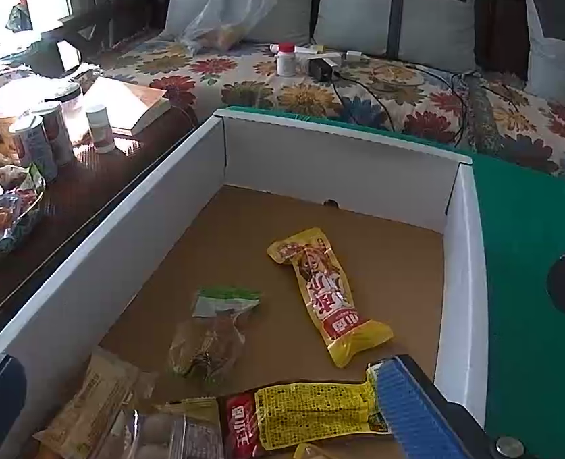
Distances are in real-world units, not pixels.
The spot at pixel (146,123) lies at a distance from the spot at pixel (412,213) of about 0.611 m.
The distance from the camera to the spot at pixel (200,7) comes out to 1.305 m.
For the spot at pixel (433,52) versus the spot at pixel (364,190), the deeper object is the spot at pixel (433,52).
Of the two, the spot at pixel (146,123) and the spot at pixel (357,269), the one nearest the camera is the spot at pixel (357,269).
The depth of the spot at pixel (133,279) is 0.385 m.
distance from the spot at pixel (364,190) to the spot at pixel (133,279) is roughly 0.283 m
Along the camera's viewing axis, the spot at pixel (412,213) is 0.489 m out.
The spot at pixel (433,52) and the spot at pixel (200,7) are 0.808 m apart.
